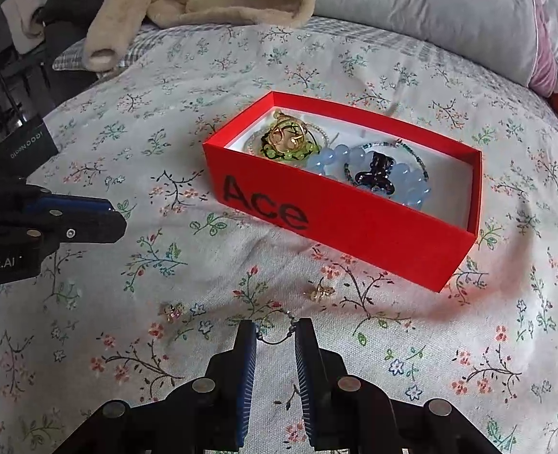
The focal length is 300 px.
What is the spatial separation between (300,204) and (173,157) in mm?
148

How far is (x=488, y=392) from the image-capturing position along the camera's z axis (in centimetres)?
12.1

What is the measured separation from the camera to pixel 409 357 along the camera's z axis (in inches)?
5.45

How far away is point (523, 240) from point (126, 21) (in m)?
0.98

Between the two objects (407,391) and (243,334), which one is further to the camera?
(407,391)

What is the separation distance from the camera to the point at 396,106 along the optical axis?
13.60 inches

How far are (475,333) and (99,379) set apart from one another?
0.731 ft

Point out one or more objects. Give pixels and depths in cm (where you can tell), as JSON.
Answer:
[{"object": "small gold earring", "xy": [320, 292], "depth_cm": 16.9}, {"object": "beaded silver ring", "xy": [275, 337]}]

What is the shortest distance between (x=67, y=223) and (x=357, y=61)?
41.7 cm

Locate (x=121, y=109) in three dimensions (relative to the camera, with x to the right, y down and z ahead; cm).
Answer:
(-20.9, -16.2, 33.8)

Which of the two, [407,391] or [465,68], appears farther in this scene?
[465,68]

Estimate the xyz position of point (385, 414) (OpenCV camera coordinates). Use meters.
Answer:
(0.025, 0.043, 0.056)

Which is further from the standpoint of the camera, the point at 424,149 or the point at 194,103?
the point at 194,103

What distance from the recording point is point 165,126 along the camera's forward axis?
30.4 cm

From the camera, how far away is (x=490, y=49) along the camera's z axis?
17.08 inches

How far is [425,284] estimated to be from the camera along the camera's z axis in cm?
16.7

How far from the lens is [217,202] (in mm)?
232

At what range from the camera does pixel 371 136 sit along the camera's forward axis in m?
0.21
